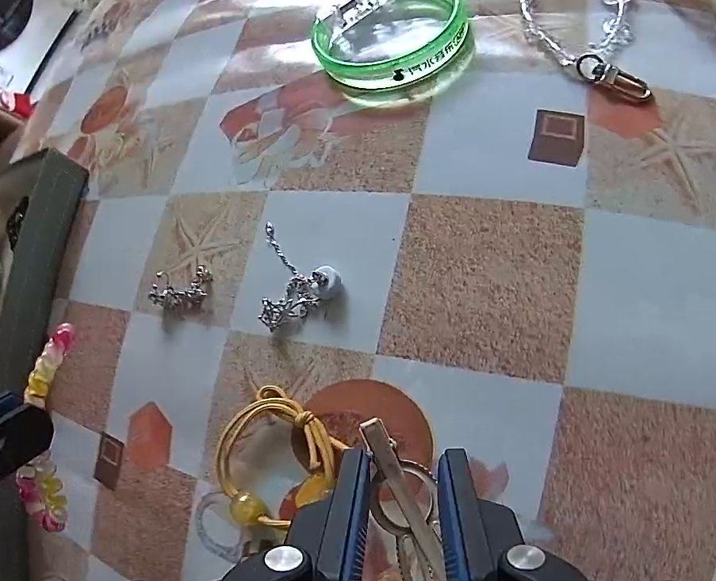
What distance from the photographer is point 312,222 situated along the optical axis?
0.201 m

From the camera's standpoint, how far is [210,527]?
176 mm

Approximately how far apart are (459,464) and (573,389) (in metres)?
0.061

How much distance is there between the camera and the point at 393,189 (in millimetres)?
191

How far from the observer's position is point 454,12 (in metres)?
0.193

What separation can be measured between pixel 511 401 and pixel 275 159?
0.149 metres

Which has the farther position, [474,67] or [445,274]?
[474,67]

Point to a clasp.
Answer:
(621, 83)

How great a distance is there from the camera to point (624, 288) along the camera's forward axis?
0.483 feet

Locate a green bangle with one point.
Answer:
(388,37)

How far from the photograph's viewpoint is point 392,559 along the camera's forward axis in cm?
14.8

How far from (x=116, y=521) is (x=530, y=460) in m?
0.191

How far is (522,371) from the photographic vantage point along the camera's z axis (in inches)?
5.98

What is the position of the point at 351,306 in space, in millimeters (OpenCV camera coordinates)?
(-2, 6, 182)

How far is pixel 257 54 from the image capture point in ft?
0.834

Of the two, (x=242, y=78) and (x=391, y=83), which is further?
(x=242, y=78)

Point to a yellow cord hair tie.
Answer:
[275, 444]

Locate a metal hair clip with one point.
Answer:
(407, 508)

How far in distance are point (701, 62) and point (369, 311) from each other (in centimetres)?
18.3

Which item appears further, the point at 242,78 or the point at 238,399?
the point at 242,78

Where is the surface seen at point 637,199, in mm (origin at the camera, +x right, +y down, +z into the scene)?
(99, -36, 154)
